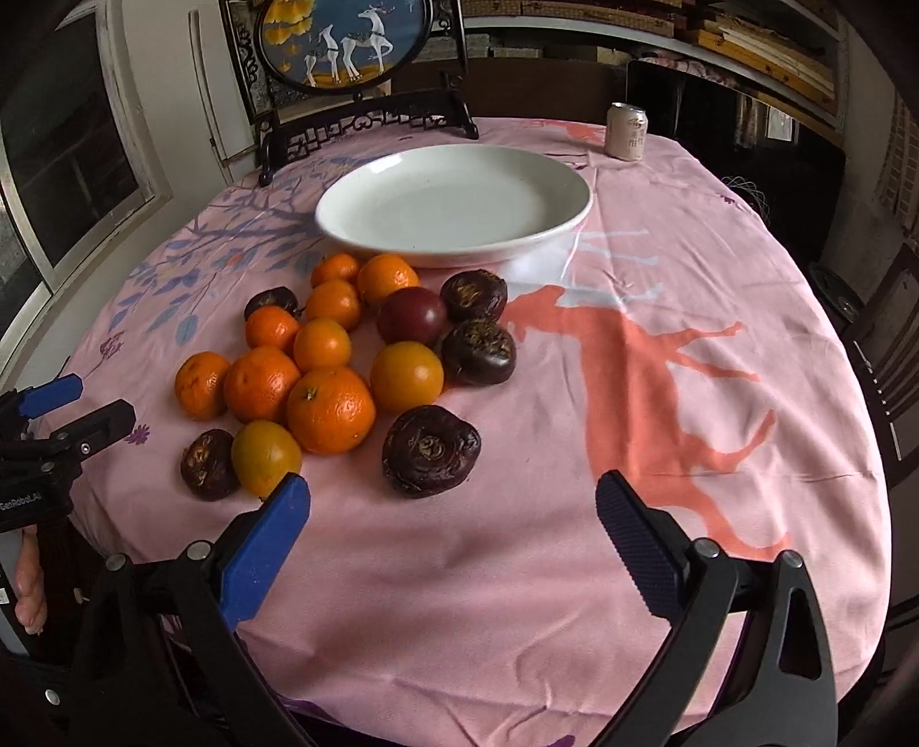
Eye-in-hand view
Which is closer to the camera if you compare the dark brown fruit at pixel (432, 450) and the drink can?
The dark brown fruit.

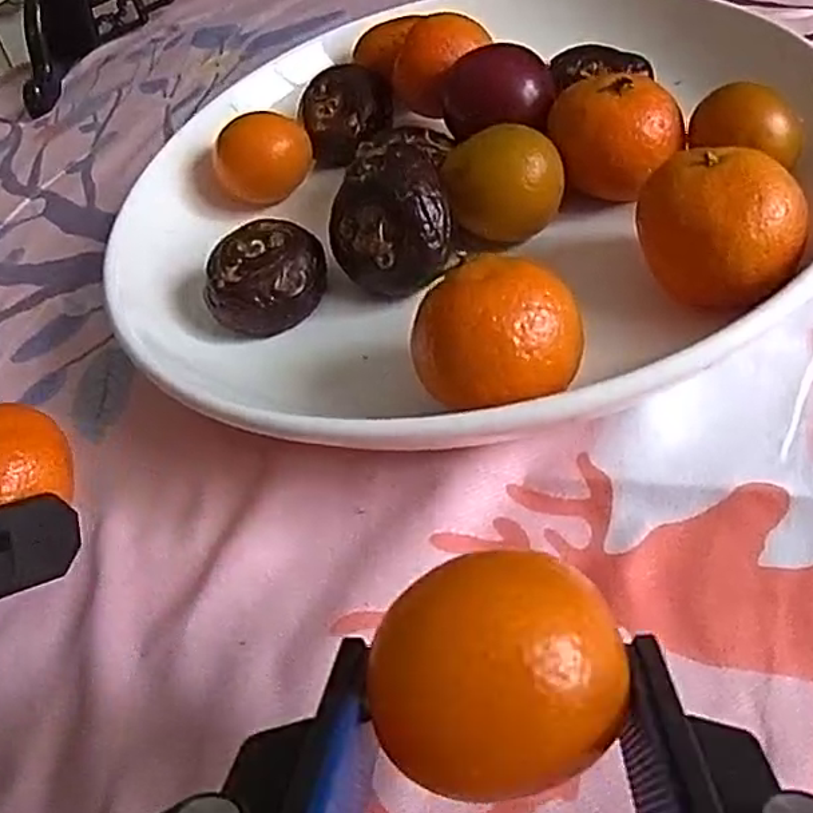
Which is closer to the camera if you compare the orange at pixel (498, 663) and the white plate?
The orange.

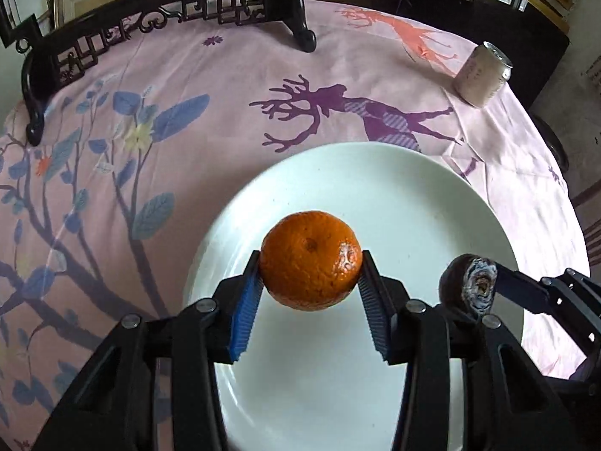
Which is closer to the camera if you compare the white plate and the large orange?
The large orange.

